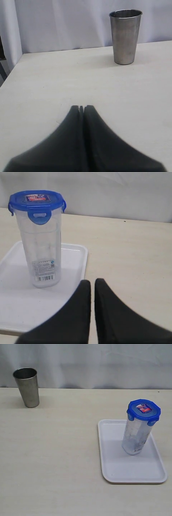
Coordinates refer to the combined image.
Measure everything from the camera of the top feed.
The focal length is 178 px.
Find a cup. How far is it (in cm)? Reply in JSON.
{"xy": [125, 36], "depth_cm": 49.0}
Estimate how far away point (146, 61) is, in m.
0.555
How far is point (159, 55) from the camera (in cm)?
57.9
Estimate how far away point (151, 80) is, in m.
0.469
